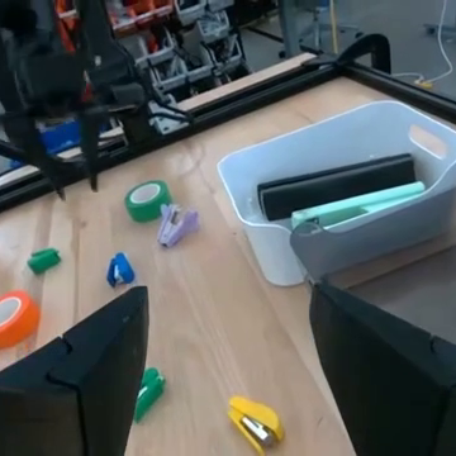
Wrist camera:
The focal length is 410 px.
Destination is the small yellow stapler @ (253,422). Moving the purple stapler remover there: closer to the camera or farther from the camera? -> closer
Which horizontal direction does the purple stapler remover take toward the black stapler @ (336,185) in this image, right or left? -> right
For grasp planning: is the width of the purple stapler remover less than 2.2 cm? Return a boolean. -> false
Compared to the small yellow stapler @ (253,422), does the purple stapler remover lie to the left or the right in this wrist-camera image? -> left
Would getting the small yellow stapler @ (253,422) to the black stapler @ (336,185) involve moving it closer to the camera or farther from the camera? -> farther
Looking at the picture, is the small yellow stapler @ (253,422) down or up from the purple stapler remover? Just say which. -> down
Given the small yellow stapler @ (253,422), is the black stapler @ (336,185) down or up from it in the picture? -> up
